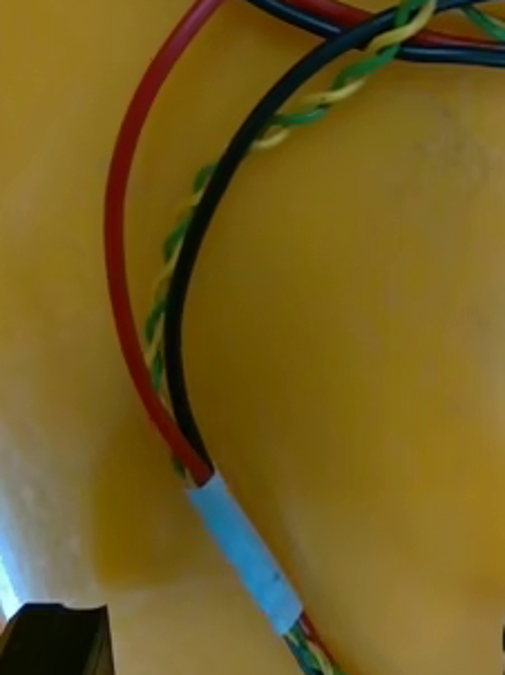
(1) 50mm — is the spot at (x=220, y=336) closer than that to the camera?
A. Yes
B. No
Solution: B.
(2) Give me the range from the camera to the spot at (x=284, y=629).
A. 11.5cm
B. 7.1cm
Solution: A.
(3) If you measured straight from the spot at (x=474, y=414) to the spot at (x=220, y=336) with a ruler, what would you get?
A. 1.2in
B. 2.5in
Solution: A.
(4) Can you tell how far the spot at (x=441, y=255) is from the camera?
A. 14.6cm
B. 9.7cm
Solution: B.
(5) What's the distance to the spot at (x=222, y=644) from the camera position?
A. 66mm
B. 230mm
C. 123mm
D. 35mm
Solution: C.
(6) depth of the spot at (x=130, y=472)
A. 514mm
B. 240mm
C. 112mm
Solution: C.
